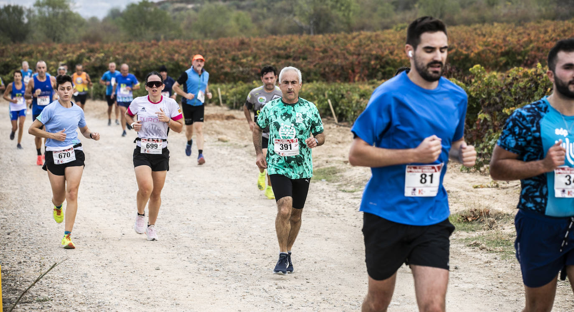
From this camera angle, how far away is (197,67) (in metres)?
12.6

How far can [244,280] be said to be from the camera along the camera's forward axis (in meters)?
5.81

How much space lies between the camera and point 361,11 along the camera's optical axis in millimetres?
68188

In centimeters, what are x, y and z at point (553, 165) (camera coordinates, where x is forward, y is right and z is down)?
(317, 144, 5)

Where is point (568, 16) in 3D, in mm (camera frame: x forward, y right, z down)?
(47688, 22927, -11404)

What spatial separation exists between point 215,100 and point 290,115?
63.9ft

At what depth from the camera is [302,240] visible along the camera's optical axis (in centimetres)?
746

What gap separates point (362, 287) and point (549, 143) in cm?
276

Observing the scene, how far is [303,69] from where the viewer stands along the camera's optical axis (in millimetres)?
30812

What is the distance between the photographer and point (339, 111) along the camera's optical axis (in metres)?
18.6

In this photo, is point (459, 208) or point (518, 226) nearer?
point (518, 226)

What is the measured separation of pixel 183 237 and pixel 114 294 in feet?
7.35

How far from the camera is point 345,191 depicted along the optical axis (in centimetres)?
1035

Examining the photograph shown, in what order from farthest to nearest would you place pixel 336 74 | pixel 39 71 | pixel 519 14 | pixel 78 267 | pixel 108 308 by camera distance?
pixel 519 14 > pixel 336 74 > pixel 39 71 > pixel 78 267 > pixel 108 308

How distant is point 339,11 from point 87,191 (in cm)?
5684

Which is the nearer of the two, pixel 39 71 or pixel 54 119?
pixel 54 119

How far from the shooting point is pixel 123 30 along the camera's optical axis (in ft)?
229

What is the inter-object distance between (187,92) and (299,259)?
693cm

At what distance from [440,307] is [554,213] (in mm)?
887

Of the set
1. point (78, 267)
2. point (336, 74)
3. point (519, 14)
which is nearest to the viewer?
point (78, 267)

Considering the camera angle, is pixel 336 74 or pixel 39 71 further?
pixel 336 74

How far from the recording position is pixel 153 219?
288 inches

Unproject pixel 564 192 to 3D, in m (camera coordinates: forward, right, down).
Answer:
(3.32, 1.57, 0.21)
